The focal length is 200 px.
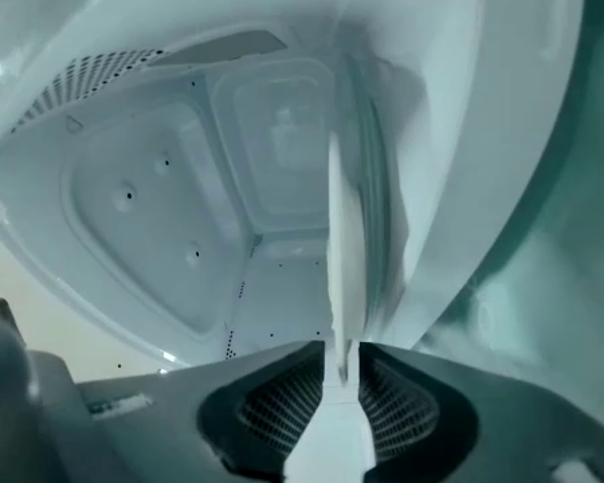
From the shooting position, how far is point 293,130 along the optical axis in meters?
0.26

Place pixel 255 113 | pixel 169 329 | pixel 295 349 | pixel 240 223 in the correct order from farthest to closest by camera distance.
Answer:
pixel 240 223
pixel 255 113
pixel 169 329
pixel 295 349

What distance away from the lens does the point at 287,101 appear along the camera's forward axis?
0.739 feet

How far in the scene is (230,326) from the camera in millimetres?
279

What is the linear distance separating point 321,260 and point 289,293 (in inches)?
2.95

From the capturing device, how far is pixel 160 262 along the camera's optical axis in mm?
206

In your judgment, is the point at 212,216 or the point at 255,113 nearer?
the point at 255,113

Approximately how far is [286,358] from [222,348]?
219mm

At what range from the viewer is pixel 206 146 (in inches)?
10.25

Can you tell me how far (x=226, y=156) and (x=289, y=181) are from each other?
10.3 centimetres

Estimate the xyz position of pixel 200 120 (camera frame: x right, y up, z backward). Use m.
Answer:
(-0.138, 0.156, -0.236)

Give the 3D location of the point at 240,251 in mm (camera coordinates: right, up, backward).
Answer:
(-109, -18, -362)

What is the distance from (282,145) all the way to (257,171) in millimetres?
59

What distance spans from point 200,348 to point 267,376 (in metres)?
0.22

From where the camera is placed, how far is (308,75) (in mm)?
199

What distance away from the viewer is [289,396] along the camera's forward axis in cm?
7.6

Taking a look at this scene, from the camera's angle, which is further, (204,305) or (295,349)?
(204,305)

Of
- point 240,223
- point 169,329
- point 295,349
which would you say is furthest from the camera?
point 240,223

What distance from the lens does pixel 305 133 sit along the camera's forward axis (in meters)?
0.26

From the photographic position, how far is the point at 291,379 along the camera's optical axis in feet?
0.25

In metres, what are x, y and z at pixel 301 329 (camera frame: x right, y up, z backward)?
(-0.003, -0.119, -0.263)

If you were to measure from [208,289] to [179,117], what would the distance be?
0.750 ft

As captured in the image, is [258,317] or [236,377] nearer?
[236,377]
